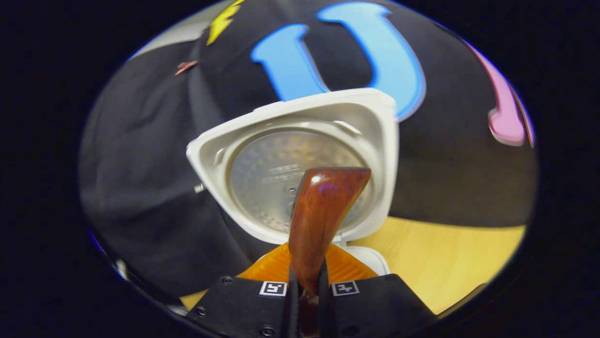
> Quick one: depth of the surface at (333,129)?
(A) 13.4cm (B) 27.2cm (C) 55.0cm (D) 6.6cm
A
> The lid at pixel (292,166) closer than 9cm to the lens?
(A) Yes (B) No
B
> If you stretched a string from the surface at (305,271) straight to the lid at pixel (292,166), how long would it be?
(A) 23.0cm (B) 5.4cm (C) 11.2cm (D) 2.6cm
C
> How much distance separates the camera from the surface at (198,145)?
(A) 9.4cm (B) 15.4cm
B
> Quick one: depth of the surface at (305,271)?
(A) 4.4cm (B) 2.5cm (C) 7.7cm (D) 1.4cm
C
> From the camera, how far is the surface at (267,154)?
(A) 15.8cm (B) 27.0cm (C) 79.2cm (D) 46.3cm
A
